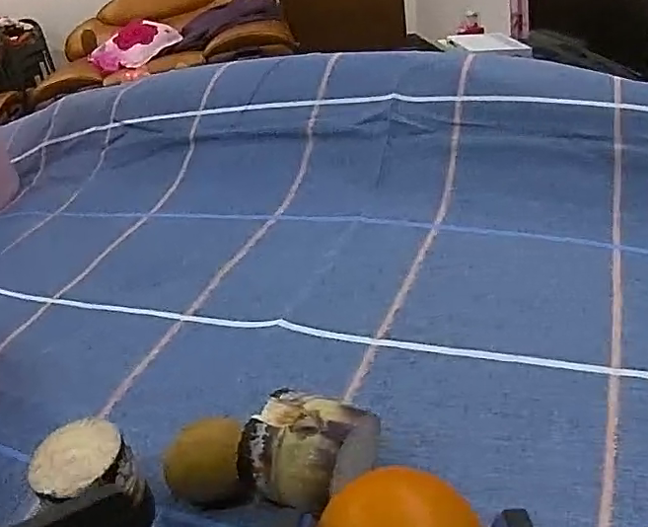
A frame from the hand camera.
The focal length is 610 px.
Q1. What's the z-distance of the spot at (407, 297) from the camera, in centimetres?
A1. roughly 25.1 centimetres

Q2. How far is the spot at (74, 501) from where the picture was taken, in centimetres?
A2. roughly 12.9 centimetres

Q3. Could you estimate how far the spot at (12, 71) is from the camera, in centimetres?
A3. roughly 347.2 centimetres

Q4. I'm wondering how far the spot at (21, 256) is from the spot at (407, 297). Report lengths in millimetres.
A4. roughly 254 millimetres

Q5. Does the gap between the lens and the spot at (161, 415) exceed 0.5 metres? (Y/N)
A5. N

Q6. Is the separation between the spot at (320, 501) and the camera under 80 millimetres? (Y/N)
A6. N

